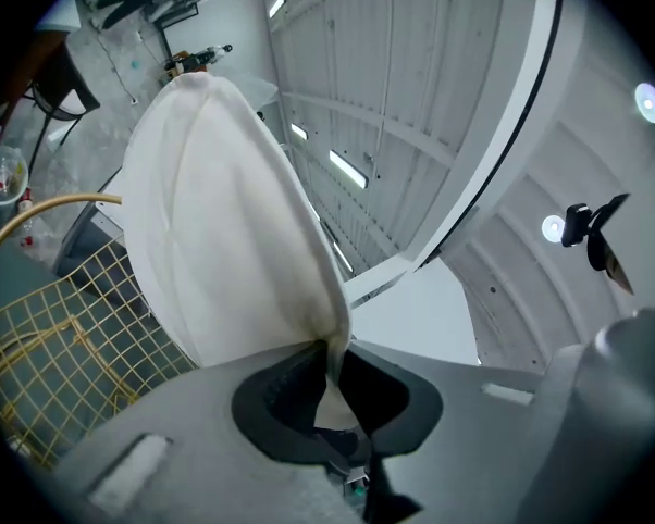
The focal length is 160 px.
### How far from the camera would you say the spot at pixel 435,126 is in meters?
1.17 m.

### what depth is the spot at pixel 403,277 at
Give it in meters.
2.87 m.

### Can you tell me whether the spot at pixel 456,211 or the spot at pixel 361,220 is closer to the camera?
The spot at pixel 456,211.

